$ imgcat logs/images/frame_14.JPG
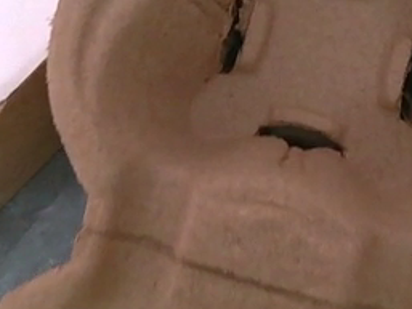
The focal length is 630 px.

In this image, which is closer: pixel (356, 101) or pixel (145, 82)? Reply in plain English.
Depth-wise, of pixel (356, 101) and pixel (145, 82), the nearer is pixel (145, 82).

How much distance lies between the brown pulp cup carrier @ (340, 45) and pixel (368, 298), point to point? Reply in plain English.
The Euclidean distance from the brown pulp cup carrier @ (340, 45) to pixel (368, 298) measures 6.8 cm.

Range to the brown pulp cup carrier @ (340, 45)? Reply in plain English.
The brown pulp cup carrier @ (340, 45) appears at a camera distance of 15.5 cm.

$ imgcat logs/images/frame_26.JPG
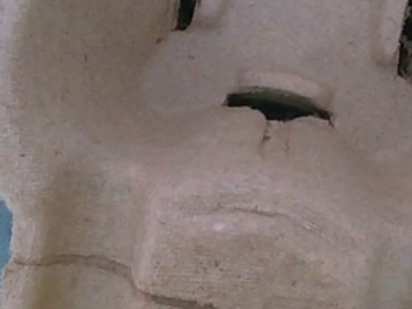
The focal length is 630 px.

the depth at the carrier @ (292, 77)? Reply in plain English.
The picture puts the carrier @ (292, 77) at a depth of 10.7 cm.

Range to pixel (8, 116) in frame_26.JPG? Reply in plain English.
The range from the camera to pixel (8, 116) in frame_26.JPG is 9.1 cm.

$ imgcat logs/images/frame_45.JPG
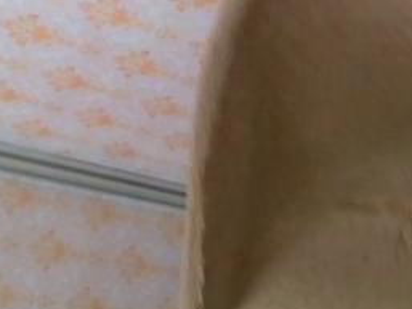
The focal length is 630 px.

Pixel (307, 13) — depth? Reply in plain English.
The camera sees pixel (307, 13) at a depth of 10.6 cm.

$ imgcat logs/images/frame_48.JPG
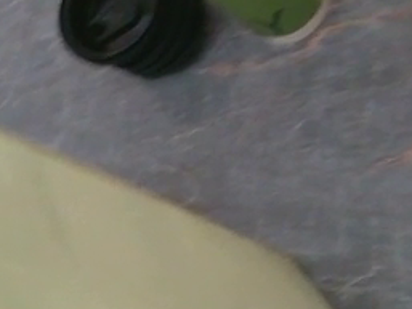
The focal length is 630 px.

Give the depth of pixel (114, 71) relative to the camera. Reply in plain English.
The range from the camera to pixel (114, 71) is 53.3 cm.

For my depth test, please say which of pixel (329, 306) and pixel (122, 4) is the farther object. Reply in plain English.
Measured from the camera, the farther of pixel (329, 306) and pixel (122, 4) is pixel (122, 4).

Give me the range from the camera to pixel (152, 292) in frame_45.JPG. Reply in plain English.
Pixel (152, 292) in frame_45.JPG appears at a camera distance of 95.7 cm.

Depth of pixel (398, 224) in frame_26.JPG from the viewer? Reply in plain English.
The z-distance from the camera to pixel (398, 224) in frame_26.JPG is 9.3 cm.

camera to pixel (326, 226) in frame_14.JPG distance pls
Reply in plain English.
Pixel (326, 226) in frame_14.JPG is at a depth of 11.5 cm.

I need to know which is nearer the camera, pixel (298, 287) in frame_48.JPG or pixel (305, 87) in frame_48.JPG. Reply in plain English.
Checking pixel (298, 287) in frame_48.JPG against pixel (305, 87) in frame_48.JPG, the one with less depth is pixel (298, 287) in frame_48.JPG.

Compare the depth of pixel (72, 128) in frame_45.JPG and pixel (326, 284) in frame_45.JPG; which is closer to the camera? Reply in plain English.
Depth-wise, of pixel (72, 128) in frame_45.JPG and pixel (326, 284) in frame_45.JPG, the nearer is pixel (326, 284) in frame_45.JPG.

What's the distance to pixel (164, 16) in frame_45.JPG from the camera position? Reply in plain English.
The depth of pixel (164, 16) in frame_45.JPG is 64.1 cm.

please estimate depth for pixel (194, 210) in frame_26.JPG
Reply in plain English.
Relative to the camera, pixel (194, 210) in frame_26.JPG sits at a depth of 8.9 cm.

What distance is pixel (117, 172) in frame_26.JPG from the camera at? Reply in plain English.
The depth of pixel (117, 172) in frame_26.JPG is 9.6 cm.

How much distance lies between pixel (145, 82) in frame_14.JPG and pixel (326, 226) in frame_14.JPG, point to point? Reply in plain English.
A string stretched from pixel (145, 82) in frame_14.JPG to pixel (326, 226) in frame_14.JPG would measure 4.8 cm.

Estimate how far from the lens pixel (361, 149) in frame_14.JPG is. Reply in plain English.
Pixel (361, 149) in frame_14.JPG appears at a camera distance of 15.5 cm.

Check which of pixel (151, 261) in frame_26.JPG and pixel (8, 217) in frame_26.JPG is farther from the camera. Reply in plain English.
Between pixel (8, 217) in frame_26.JPG and pixel (151, 261) in frame_26.JPG, the one that lies farther from the camera is pixel (8, 217) in frame_26.JPG.

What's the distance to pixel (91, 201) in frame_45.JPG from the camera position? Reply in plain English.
Pixel (91, 201) in frame_45.JPG has a depth from the camera of 96.7 cm.

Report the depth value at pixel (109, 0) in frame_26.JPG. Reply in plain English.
Seen from the camera, pixel (109, 0) in frame_26.JPG lies at a depth of 9.9 cm.

